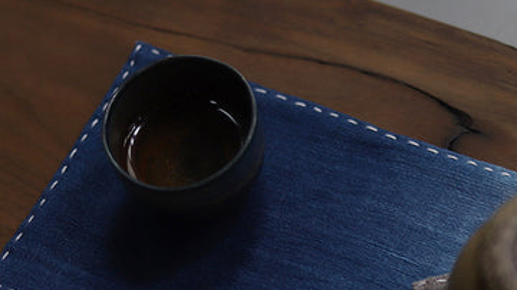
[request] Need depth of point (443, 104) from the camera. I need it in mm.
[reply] About 655 millimetres from the camera.
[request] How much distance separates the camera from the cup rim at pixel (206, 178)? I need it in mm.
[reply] It's about 587 millimetres away.
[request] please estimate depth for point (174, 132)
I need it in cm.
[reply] 61.7 centimetres, roughly.
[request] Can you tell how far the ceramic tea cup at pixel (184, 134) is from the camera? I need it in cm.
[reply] Roughly 61.7 centimetres from the viewpoint.
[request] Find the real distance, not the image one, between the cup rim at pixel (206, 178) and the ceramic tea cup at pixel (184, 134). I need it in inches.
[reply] Roughly 1.6 inches.
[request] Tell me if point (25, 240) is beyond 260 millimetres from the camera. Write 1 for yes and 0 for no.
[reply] 1
